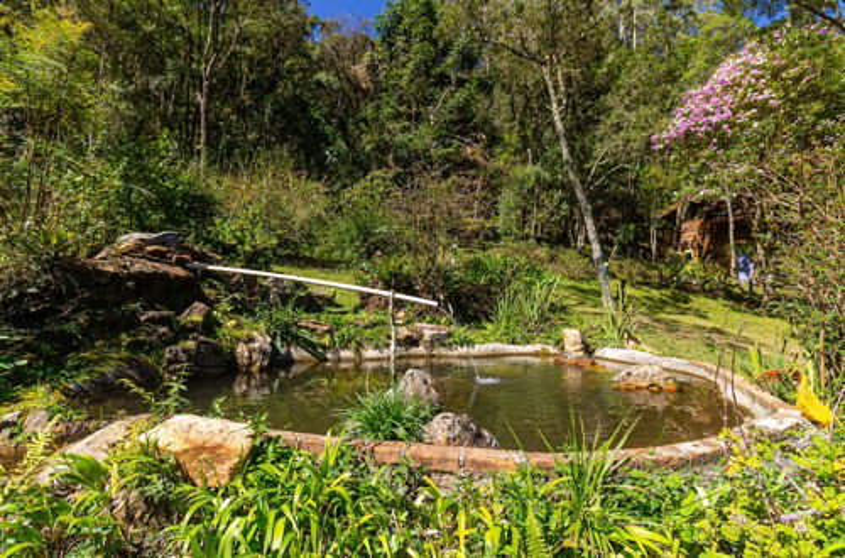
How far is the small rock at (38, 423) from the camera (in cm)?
281.6
